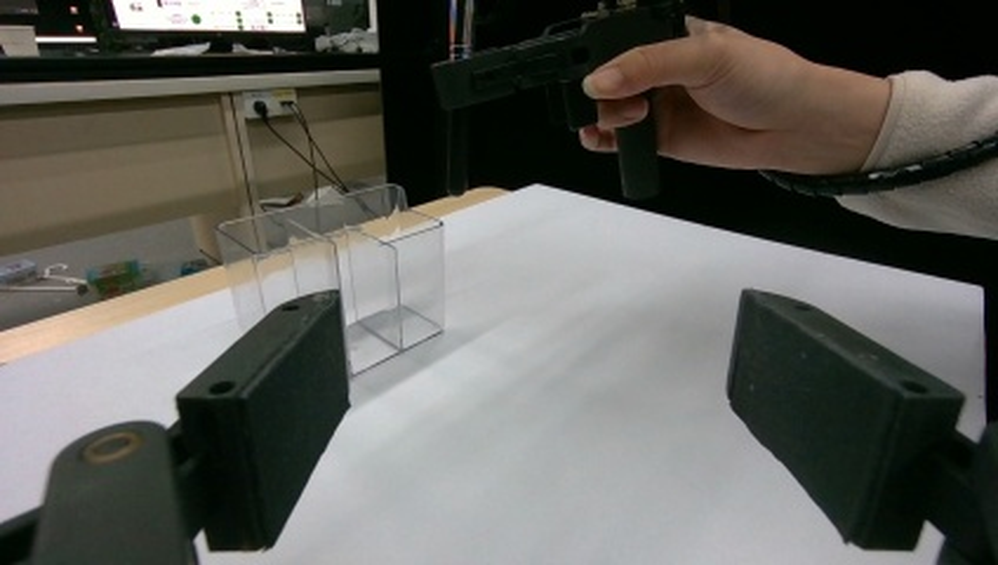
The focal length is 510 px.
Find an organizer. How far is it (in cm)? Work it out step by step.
Location: (351, 243)
Opposite edges: (236, 312), (441, 258)
Apparent size = sqrt((441 - 236)**2 + (312 - 258)**2) = 212 px
True size ~ 13.1 cm
Distance = focal length * true size / apparent size = 510 * 13.1 / 212 = 31.5 cm
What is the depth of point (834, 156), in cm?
28.9
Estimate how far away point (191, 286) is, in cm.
48.6
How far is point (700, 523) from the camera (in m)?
0.244
